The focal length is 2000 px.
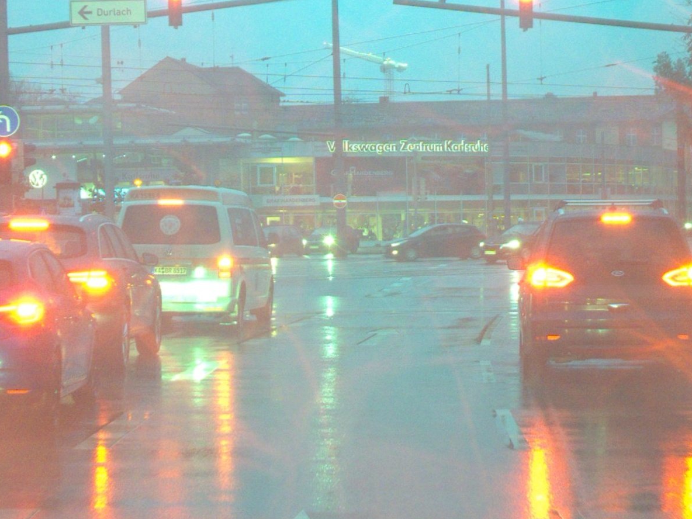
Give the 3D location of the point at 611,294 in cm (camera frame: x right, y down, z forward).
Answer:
(255, 33, 1917)

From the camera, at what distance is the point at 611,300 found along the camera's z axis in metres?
19.3

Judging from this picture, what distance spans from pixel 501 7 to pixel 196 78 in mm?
6131

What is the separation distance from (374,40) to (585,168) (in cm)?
2055

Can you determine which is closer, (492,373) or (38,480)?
(38,480)

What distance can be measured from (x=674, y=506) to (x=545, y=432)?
4.63 feet

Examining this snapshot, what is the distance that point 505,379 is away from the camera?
63.8 feet

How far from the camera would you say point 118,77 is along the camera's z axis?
39.2 metres

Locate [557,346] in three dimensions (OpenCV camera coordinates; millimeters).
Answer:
(2056, 837, 19387)

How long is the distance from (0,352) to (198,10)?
25597mm

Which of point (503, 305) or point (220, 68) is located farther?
point (220, 68)

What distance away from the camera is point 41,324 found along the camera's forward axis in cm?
1445

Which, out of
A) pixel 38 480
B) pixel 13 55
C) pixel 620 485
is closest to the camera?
pixel 38 480

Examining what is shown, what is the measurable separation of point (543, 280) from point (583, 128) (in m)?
1.52

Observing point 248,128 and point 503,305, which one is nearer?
point 503,305

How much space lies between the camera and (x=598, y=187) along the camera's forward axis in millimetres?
19297

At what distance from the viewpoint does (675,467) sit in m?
19.2

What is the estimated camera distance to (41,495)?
1438cm

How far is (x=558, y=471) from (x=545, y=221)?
2409 mm

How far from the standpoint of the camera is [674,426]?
19.2 m

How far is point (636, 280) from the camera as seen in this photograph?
760 inches

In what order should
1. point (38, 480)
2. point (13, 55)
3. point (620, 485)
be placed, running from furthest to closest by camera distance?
point (13, 55)
point (620, 485)
point (38, 480)

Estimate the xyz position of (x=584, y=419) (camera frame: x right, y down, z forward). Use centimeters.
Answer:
(231, 155, 1938)
